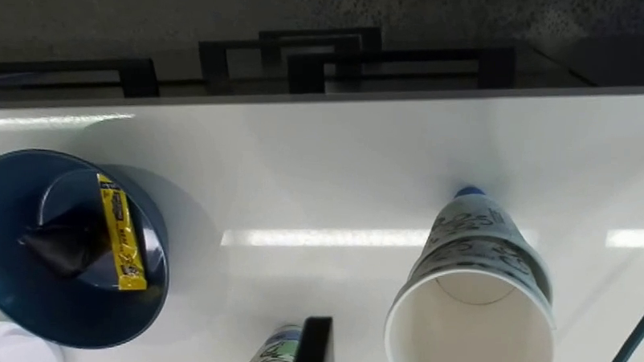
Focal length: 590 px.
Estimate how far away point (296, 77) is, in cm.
57.0
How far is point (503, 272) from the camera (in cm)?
30.3
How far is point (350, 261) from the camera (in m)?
0.535
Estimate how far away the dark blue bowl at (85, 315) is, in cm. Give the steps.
True span ≈ 15.6 cm
Edge pixels: (40, 336), (85, 161)
Span in the image = √((85 − 40)² + (336 − 161)²) = 181 px
Depth = focal length × true span ÷ span in the image = 590 × 15.6 ÷ 181 = 50.9 cm
